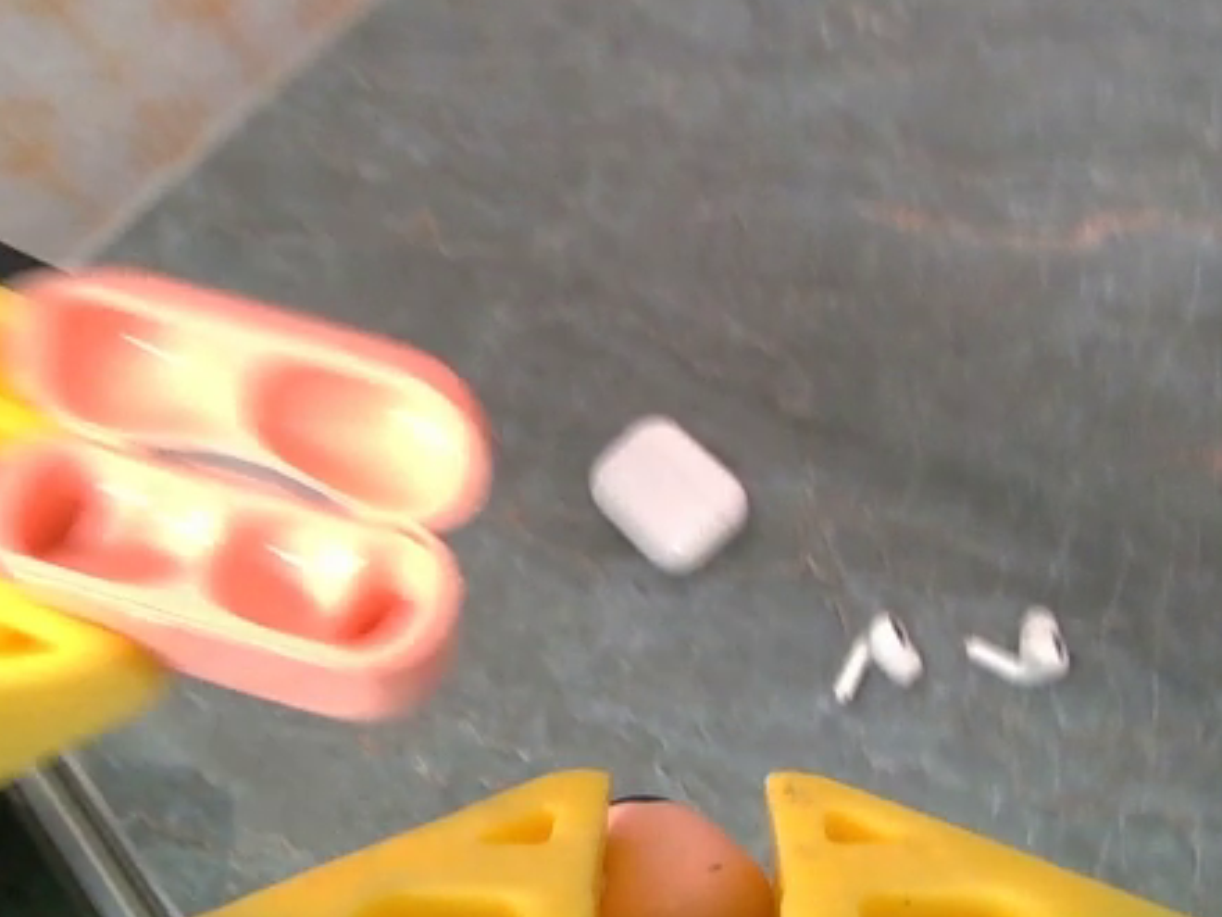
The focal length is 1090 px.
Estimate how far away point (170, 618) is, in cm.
13.0
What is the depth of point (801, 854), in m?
0.07
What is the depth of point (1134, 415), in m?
0.40
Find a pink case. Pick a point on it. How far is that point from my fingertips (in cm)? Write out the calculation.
Where the fingertips would meet: at (696, 821), depth ~ 9.3 cm
Pink case: at (251, 540), depth ~ 13.4 cm
Ahead = object depth - fingertip depth = 13.4 - 9.3 = 4.1 cm
Right of the fingertips ~ -5.5 cm
Down from the fingertips ~ -1.9 cm
Straight-line distance = sqrt(ahead**2 + right**2 + down**2) = sqrt(4.1**2 + (-5.5)**2 + (-1.9)**2) = 7.1 cm
